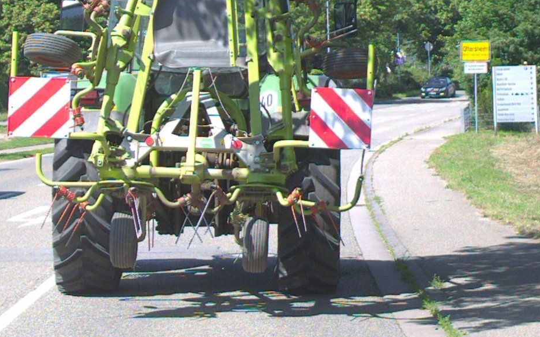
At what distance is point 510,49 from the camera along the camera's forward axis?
64.9 metres

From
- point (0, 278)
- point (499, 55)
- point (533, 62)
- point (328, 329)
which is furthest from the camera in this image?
point (533, 62)

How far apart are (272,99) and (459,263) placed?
17.0 ft

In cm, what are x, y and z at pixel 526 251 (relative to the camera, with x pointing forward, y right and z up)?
(1965, 252, -82)

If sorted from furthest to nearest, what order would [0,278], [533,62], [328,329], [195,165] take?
1. [533,62]
2. [0,278]
3. [195,165]
4. [328,329]

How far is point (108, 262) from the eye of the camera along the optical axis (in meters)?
15.4

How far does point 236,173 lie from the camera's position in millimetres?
15664

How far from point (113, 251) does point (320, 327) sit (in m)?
2.17

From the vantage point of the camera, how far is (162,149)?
46.0 feet

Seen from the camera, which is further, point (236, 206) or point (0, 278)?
point (0, 278)

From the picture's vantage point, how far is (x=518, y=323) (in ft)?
45.0

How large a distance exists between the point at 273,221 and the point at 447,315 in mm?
1537

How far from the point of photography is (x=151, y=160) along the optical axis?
45.7ft

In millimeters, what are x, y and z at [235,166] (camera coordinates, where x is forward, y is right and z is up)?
(15664, -271, 19)

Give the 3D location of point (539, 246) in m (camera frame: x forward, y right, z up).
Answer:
(20.22, 2.73, -0.78)

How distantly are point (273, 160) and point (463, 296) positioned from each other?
2.68 metres

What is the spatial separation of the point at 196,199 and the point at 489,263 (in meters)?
3.71

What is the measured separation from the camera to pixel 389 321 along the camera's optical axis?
1433cm

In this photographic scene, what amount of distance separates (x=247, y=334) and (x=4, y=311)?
2.47 m

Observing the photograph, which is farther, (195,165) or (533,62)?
(533,62)

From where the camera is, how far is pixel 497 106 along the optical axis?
220 ft

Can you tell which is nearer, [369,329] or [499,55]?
[369,329]

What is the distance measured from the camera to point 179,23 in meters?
13.3
